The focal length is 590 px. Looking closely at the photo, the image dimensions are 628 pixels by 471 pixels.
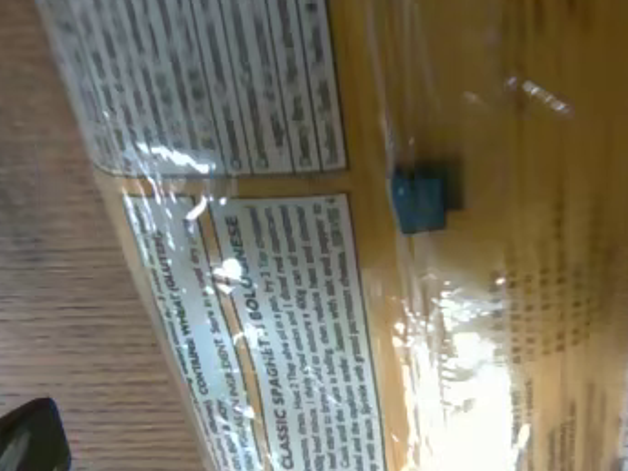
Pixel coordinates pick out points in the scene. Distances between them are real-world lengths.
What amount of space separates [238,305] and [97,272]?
48mm

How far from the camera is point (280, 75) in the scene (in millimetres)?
68

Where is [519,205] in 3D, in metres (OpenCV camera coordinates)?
(0.027, -0.004, 0.076)

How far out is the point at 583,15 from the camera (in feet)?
0.217

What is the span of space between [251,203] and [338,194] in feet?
0.037

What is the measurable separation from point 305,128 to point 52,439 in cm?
5.7

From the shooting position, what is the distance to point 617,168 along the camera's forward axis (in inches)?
3.09

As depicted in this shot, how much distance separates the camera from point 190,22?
6.7 centimetres

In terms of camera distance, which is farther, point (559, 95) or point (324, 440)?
point (324, 440)

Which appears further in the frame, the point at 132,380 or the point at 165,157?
the point at 132,380

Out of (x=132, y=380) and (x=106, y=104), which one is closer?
(x=106, y=104)

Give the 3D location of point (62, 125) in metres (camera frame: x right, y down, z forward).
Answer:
(-0.043, -0.019, 0.108)

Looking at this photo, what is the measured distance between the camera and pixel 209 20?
67 mm

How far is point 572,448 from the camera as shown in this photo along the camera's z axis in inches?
3.81

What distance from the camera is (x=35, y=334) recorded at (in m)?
0.130

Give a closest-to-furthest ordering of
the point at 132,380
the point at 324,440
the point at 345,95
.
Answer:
the point at 345,95, the point at 324,440, the point at 132,380

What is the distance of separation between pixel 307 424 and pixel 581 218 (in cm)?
5.1

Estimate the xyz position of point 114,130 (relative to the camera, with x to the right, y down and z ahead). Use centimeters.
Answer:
(-2.5, -1.3, 7.8)

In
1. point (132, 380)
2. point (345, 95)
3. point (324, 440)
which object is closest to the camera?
point (345, 95)

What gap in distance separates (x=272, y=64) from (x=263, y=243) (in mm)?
24

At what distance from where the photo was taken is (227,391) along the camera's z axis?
95mm

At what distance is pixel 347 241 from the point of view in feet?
0.253

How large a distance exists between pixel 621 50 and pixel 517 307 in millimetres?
37
